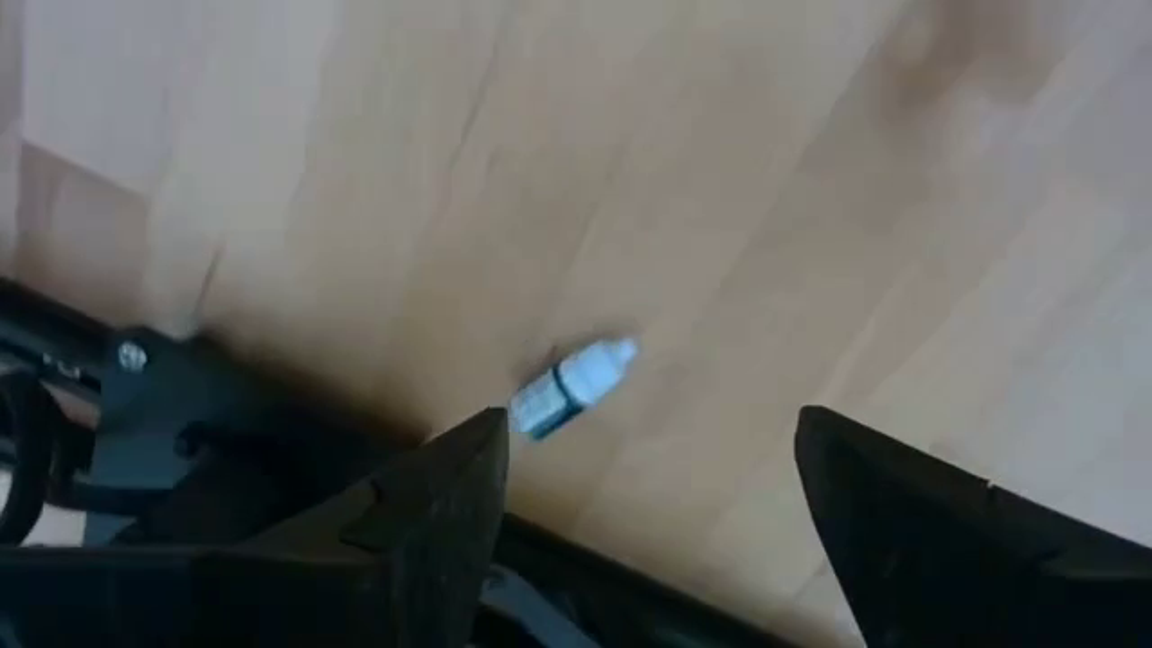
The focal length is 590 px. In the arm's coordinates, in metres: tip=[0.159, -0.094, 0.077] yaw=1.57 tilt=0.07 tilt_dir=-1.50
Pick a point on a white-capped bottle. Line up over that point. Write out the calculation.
White-capped bottle: pixel (585, 375)
Where the gripper would land: (630, 298)
Error right in the image ≈ -0.013 m
Error up in the image ≈ -0.022 m
Image right, in the arm's axes = (cos(yaw), sin(yaw)) = (cos(1.57), sin(1.57)) = (0.001, 1.000)
Image up, in the arm's axes = (-sin(yaw), cos(yaw)) = (-1.000, 0.001)
Move = error right × image right + error up × image up = -0.013 × (0.001, 1.000) + (-0.022) × (-1.000, 0.001) = (0.022, -0.013) m
Goal = tip + move = (0.159, -0.094) + (0.022, -0.013) = (0.181, -0.107) m
Length of the move = √(0.022² + (-0.013)²) = 0.026 m
Lined up already (within 0.02 m)? 0.026 ≥ 0.02, so no
